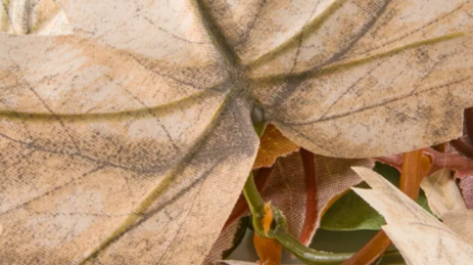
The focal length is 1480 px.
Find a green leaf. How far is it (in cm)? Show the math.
Position in the image: (360, 208)
Edge pixels: (321, 229), (422, 192)
Apparent size = √((422 − 321)² + (229 − 192)²) = 108 px
Real size ≈ 1.8 cm
Distance = focal length × real size ÷ apparent size = 1480 × 1.8 ÷ 108 = 24.7 cm
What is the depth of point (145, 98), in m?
0.18
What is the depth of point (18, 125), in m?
0.18
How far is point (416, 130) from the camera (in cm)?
19.1
